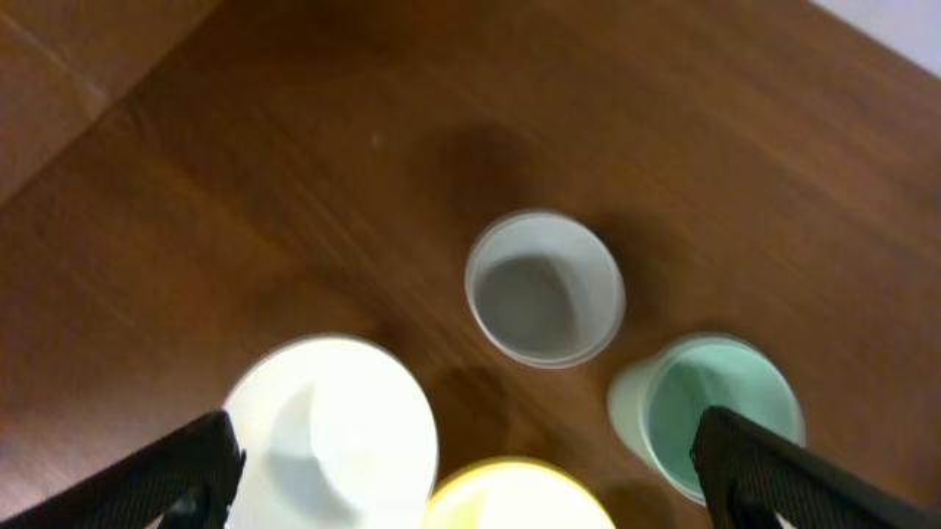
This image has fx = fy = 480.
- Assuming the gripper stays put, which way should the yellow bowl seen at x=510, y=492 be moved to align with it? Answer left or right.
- Left.
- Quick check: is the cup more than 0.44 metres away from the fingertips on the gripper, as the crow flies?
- Nope.
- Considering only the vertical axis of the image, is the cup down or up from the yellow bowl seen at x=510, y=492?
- Up.
